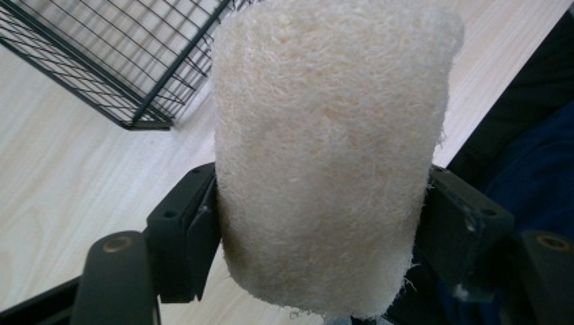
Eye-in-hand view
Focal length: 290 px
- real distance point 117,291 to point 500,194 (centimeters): 34.5
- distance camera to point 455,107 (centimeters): 25.1
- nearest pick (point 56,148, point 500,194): point 56,148
